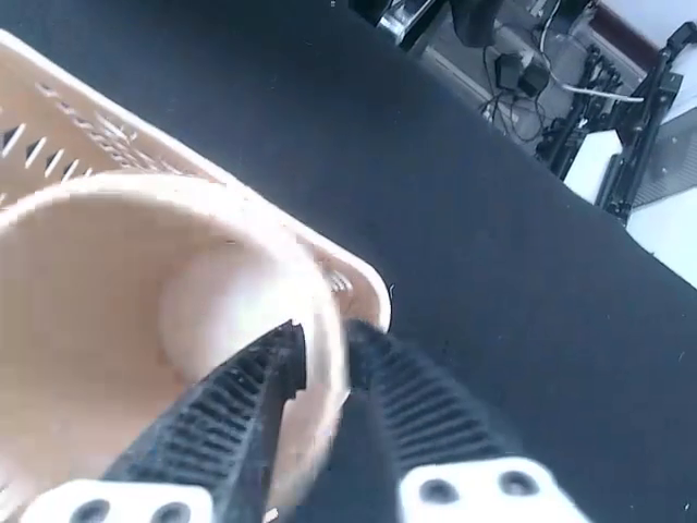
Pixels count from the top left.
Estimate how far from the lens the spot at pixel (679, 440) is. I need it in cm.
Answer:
The spot at pixel (679, 440) sits 36.4 centimetres from the camera.
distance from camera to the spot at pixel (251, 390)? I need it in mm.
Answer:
The spot at pixel (251, 390) sits 100 millimetres from the camera.
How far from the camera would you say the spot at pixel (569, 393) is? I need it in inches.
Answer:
Looking through the camera, the spot at pixel (569, 393) is about 13.5 inches away.
